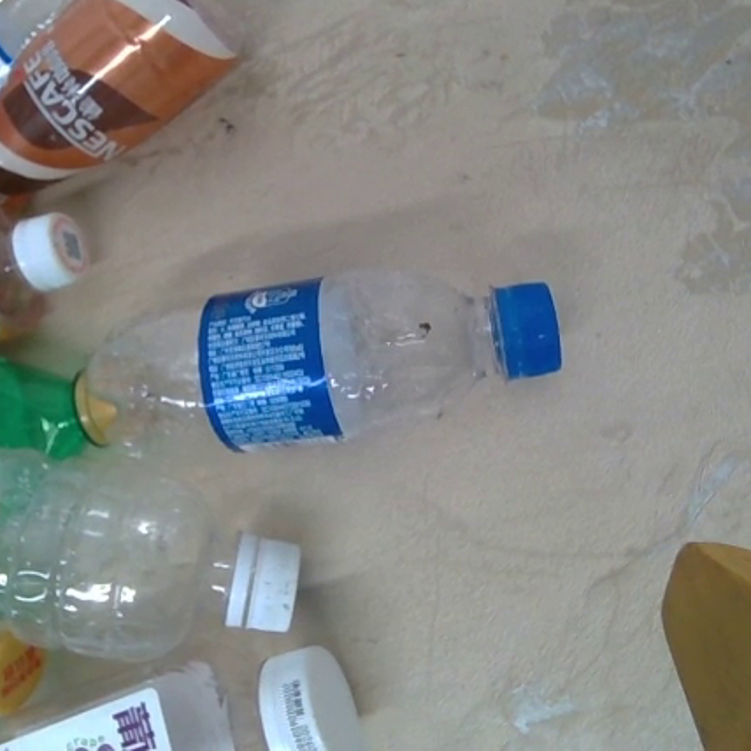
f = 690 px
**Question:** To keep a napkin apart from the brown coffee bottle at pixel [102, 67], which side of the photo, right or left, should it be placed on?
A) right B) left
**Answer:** A)

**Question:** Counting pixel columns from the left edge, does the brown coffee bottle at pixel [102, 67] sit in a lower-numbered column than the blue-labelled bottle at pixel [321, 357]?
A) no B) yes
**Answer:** B)

